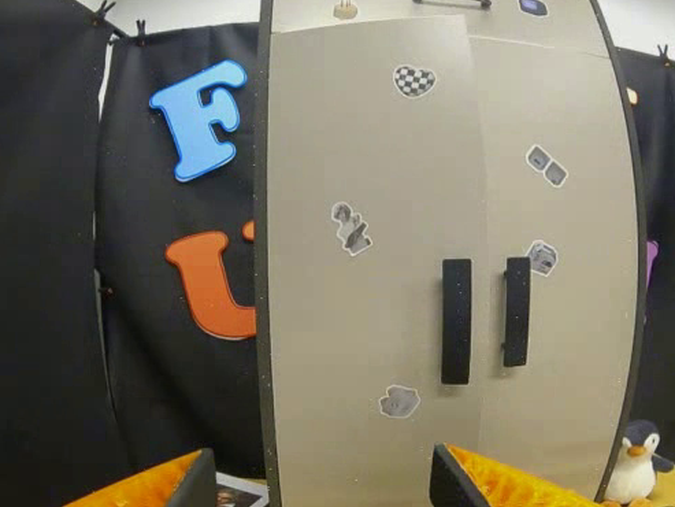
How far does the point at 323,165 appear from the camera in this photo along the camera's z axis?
1.541 ft

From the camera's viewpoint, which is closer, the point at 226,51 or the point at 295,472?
the point at 295,472

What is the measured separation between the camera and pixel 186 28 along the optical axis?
1042mm

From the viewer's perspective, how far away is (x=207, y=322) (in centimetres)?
105.8

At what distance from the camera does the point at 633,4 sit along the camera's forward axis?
139.9 centimetres

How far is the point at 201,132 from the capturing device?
1059 mm

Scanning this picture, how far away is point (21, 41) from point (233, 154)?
631 mm

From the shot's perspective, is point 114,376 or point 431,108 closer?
point 431,108

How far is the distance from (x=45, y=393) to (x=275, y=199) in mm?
798

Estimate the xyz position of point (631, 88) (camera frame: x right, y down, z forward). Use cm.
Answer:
(86.2, -54.8, 98.0)

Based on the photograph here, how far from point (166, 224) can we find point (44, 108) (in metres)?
0.46

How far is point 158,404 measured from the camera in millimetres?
1054

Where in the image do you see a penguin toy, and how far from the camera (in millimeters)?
[634,467], 591 millimeters

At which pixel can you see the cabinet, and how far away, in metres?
(444,262), 0.440 metres

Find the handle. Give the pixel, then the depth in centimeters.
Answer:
(456, 322), 43.5 centimeters

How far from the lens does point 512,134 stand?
0.45m

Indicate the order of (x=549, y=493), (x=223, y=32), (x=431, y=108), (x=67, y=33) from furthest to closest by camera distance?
1. (x=223, y=32)
2. (x=67, y=33)
3. (x=431, y=108)
4. (x=549, y=493)

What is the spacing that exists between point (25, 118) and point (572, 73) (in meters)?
1.01

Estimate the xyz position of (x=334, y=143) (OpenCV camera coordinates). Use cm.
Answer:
(-0.3, -13.8, 46.8)

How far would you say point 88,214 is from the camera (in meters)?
0.97
